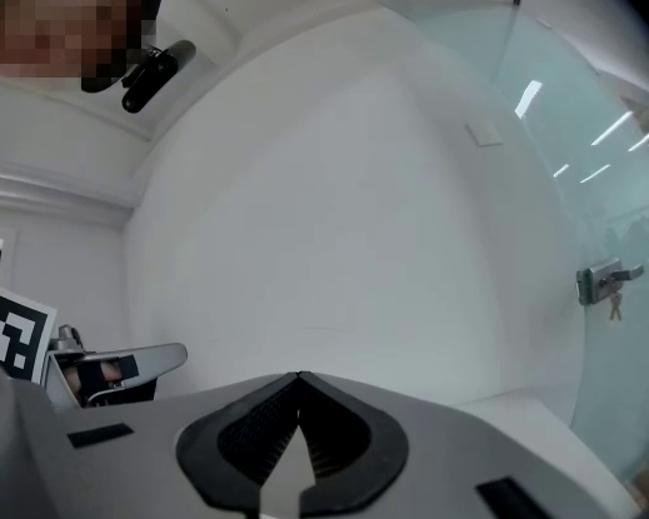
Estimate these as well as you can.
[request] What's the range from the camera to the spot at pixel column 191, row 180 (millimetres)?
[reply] 787
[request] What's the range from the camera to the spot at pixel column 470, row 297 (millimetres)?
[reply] 401
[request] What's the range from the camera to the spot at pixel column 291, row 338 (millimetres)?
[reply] 521
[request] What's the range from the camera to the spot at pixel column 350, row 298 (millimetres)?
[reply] 488
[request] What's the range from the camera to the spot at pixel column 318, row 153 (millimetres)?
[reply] 575
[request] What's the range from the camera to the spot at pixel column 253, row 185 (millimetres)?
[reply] 641
